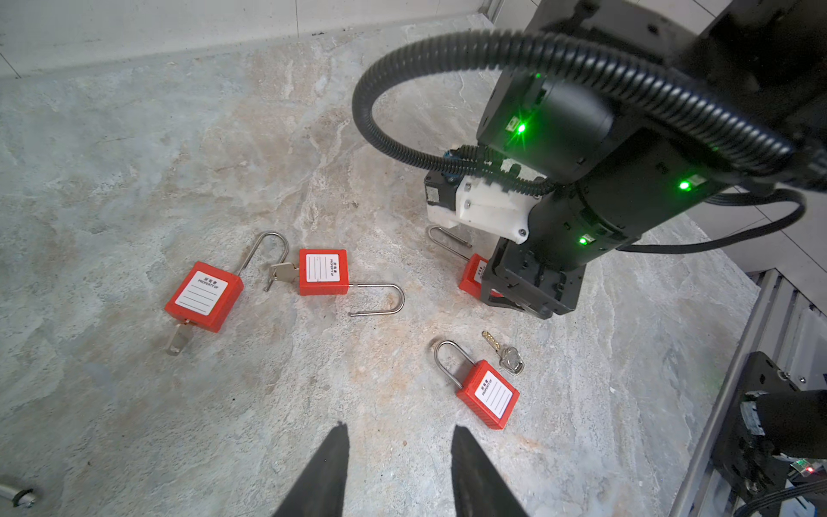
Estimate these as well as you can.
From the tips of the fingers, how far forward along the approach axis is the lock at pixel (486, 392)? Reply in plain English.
That'd be 5.2 in.
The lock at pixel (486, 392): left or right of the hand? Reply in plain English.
Right for the lock at pixel (486, 392).
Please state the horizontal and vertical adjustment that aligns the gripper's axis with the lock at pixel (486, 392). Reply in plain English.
Move the gripper 3.3 in to the right and 4.9 in down.
